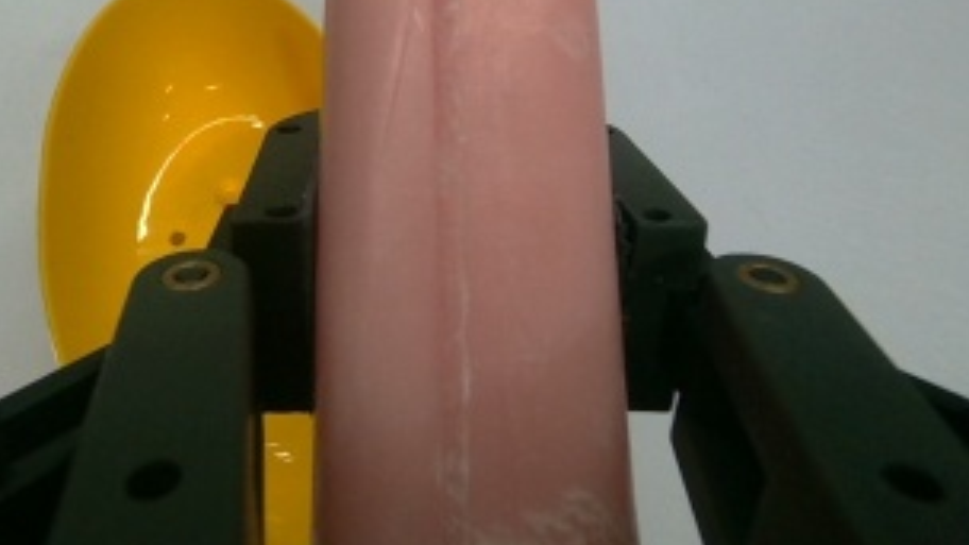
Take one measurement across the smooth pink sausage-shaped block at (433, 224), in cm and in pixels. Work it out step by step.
Actual size ≈ 3.2 cm
Edge pixels: (323, 224), (610, 224)
Size in the image = 610 − 323 = 287 px
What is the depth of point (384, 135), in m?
0.077
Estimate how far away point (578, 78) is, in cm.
8.0
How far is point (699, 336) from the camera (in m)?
0.075
